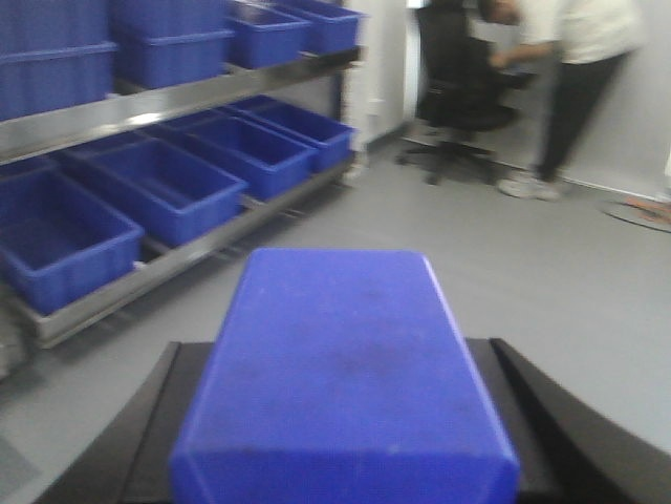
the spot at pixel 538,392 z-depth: 0.089 m
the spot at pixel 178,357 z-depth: 0.101 m
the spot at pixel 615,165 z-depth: 2.948 m
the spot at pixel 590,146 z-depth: 2.985 m
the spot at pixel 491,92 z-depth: 2.942 m
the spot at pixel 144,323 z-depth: 1.751 m
